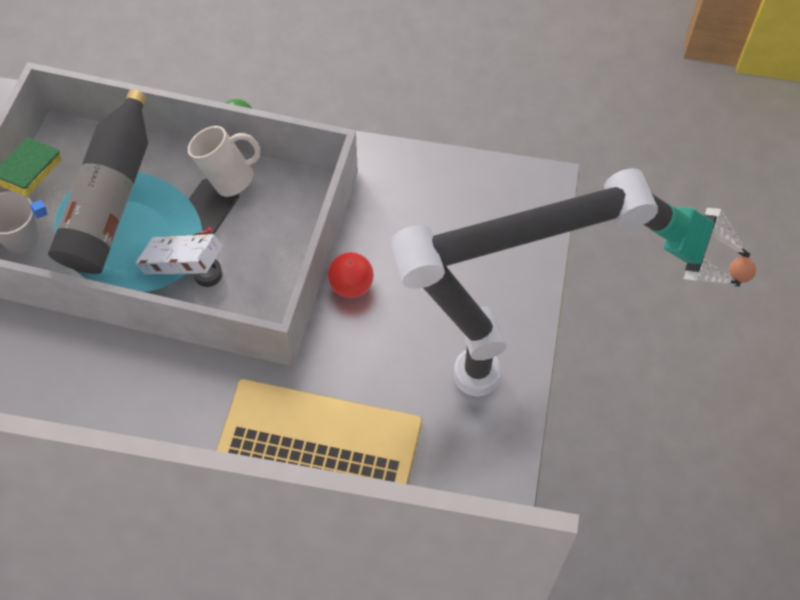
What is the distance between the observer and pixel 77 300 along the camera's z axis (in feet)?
6.06

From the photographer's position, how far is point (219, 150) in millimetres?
1912

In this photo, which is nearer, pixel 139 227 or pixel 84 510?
pixel 84 510

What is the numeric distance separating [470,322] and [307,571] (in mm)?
415

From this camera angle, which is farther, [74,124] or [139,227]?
[74,124]

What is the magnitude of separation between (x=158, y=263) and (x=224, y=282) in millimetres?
124

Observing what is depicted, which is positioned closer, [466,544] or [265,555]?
[466,544]

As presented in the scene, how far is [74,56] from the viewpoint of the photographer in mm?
3242

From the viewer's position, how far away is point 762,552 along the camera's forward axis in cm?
255.1

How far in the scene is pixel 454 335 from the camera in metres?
1.89

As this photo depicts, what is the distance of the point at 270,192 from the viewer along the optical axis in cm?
201.9

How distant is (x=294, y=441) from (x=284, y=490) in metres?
0.57

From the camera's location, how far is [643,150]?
10.138 feet

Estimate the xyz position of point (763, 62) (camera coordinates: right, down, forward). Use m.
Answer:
(1.008, -0.659, 3.164)

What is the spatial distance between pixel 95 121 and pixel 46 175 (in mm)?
196

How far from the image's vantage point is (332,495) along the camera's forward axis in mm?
1199

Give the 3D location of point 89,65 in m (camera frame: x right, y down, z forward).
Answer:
(-0.878, -0.663, 3.226)

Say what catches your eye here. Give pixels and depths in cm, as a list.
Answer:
- bottle (102, 189): 181.0 cm
- ball (742, 269): 173.7 cm
